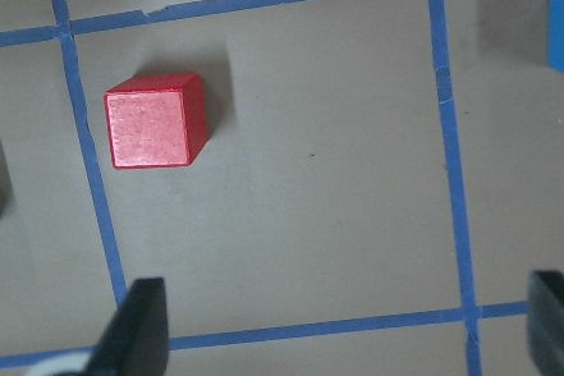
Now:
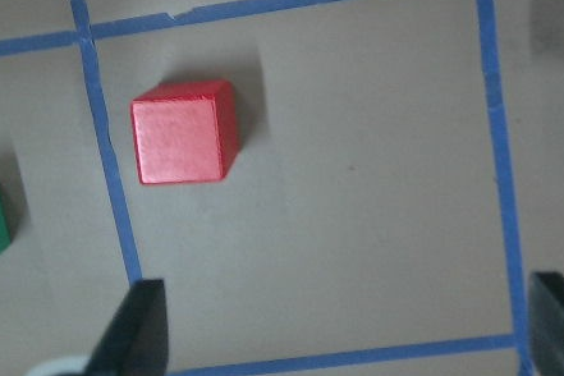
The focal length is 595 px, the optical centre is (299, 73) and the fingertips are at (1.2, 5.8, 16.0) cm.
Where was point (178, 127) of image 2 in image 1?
[148, 116]
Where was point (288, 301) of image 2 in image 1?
[254, 277]
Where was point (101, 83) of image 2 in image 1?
[80, 75]
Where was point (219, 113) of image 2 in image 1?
[186, 103]
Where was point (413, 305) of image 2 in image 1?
[369, 281]
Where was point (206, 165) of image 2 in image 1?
[174, 151]
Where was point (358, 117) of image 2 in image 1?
[319, 108]
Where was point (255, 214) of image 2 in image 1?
[222, 197]
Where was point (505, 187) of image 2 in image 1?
[454, 174]
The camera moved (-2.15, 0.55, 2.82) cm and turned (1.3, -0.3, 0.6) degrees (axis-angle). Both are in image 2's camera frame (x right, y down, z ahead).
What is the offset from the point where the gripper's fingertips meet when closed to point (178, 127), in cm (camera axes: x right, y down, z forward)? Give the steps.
Match in image 1: (148, 116)
Lens distortion: small
With the camera's turn undone = (148, 116) rotated by (-1.3, 0.3, -0.6) degrees = (152, 131)
Disparity in x = 152 − 178 = -26 px
Pixels from centre = 152 − 299 = -147 px
Depth = (focal length × move right − pixels from centre × move ahead) ÷ disparity = (595 × (-2.15) − (-147) × 2.82) ÷ (-26) = (-1279.25 − (-414.54)) ÷ (-26) = -864.71 ÷ (-26) = 33.3 cm
Right of the camera = (x − centre x) × depth ÷ focal length = (178 − 299) × 33.3 ÷ 595 = -6.8 cm
Down from the camera = (y − centre y) × depth ÷ focal length = (127 − 73) × 33.3 ÷ 595 = 3.0 cm
From the fingertips = (right, down, depth) − fingertips = (-6.8, 3.0, 33.3) − (1.2, 5.8, 16.0) = (-8.0, -2.8, 17.3) cm
Between the fingers? no
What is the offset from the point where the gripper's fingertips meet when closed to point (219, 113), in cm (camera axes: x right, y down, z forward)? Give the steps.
Match in image 1: (186, 103)
Lens distortion: small
With the camera's turn undone = (186, 103) rotated by (-1.3, 0.3, -0.6) degrees = (189, 118)
Disparity in x = 189 − 219 = -30 px
Pixels from centre = 189 − 299 = -110 px
Depth = (focal length × move right − pixels from centre × move ahead) ÷ disparity = (595 × (-2.15) − (-110) × 2.82) ÷ (-30) = (-1279.25 − (-310.2)) ÷ (-30) = -969.05 ÷ (-30) = 32.3 cm
Right of the camera = (x − centre x) × depth ÷ focal length = (219 − 299) × 32.3 ÷ 595 = -4.3 cm
Down from the camera = (y − centre y) × depth ÷ focal length = (113 − 73) × 32.3 ÷ 595 = 2.2 cm
From the fingertips = (right, down, depth) − fingertips = (-4.3, 2.2, 32.3) − (1.2, 5.8, 16.0) = (-5.5, -3.6, 16.3) cm
Between the fingers? no
